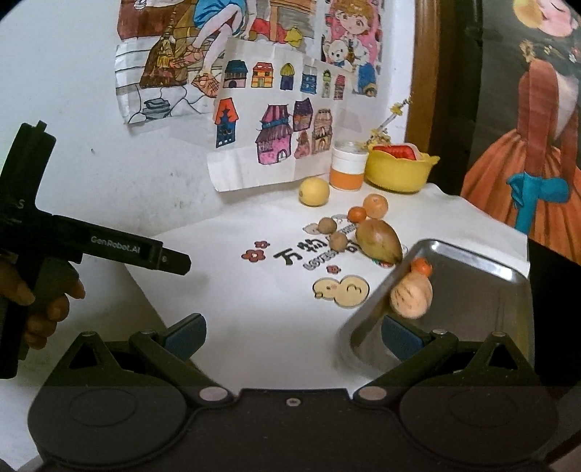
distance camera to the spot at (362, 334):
249 mm
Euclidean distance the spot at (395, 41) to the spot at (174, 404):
906 mm
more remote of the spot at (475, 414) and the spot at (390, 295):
The spot at (390, 295)
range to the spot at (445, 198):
641 mm
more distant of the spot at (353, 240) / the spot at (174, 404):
The spot at (353, 240)
